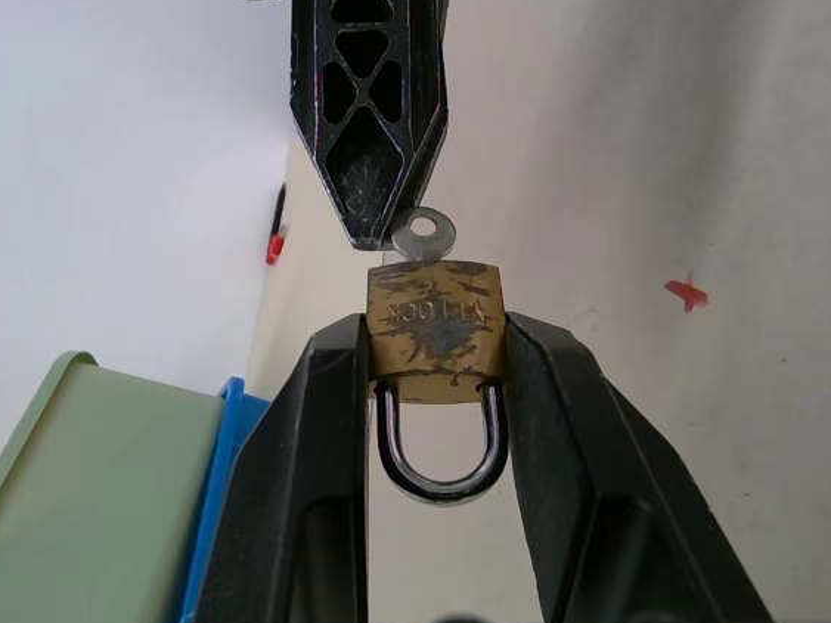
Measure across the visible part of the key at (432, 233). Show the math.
Actual size ≈ 1.2 cm
Edges: (391, 233), (455, 233)
Apparent size = 455 − 391 = 64 px
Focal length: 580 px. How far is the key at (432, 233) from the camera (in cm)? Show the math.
Distance = focal length × actual size ÷ apparent size = 580 × 1.2 ÷ 64 = 10.9 cm
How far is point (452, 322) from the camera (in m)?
0.091
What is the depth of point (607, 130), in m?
0.216
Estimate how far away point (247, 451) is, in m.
0.068
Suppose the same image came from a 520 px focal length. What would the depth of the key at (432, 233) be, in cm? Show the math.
Distance = focal length × actual size ÷ apparent size = 520 × 1.2 ÷ 64 = 9.8 cm
